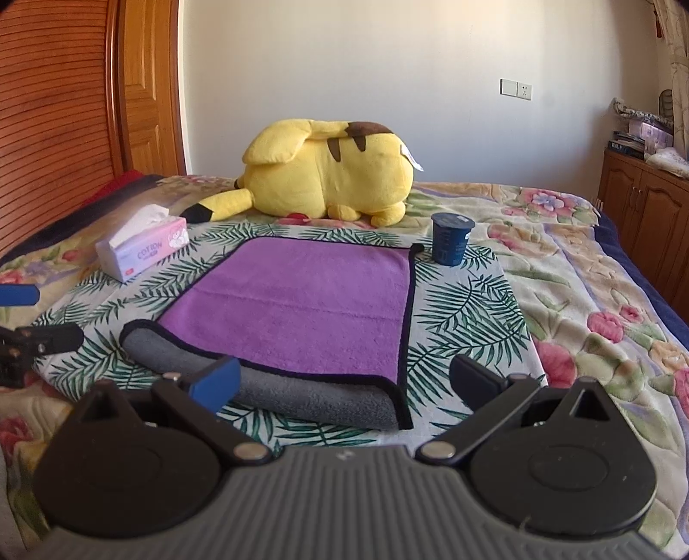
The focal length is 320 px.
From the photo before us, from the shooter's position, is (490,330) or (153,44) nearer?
(490,330)

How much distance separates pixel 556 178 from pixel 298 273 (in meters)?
1.601

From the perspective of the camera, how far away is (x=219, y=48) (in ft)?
4.474

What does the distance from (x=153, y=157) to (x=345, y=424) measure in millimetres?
1848

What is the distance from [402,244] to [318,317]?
0.237 m

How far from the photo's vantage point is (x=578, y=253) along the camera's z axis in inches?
22.09

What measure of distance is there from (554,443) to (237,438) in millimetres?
68

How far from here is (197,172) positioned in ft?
5.951

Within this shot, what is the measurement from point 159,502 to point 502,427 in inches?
2.89

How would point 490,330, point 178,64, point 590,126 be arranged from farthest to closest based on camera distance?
1. point 178,64
2. point 590,126
3. point 490,330

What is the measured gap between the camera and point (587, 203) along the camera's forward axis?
734mm

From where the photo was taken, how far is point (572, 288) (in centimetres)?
43.2

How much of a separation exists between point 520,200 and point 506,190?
0.062 metres

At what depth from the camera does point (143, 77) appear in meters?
1.200

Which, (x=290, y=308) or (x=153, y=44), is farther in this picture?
(x=153, y=44)

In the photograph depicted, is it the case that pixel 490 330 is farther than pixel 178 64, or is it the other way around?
pixel 178 64

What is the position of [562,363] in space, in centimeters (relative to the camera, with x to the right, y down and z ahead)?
(25.2, 9.4, 30.1)

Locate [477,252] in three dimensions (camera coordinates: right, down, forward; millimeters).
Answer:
(220, -51, 502)

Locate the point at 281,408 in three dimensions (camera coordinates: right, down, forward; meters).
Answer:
(-0.051, 0.098, 0.231)

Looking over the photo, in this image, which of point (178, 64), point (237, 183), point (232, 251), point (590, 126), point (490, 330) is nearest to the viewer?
point (490, 330)

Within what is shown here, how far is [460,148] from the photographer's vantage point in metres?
1.439

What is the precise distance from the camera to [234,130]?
64.25 inches

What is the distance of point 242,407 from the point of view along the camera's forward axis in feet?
0.792
